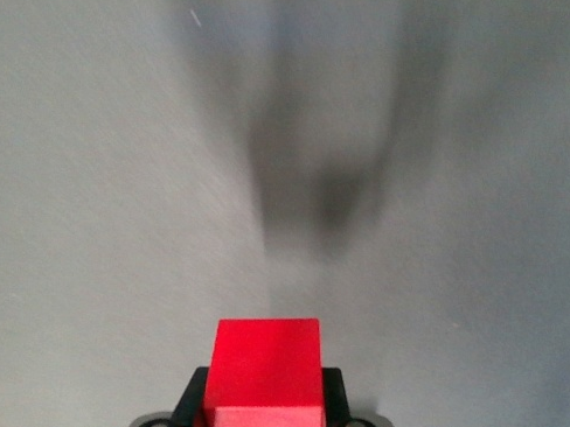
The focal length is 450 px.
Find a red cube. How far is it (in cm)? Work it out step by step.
Pixel: (265, 387)
Opposite edges: (206, 392), (322, 392)
Size in pixels = 322 - 206 = 116 px
True size: about 3.4 cm
Depth = focal length * true size / size in pixels = 450 * 3.4 / 116 = 13.2 cm
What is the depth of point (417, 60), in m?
0.159
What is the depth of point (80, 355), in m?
0.247
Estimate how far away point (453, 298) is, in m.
0.221
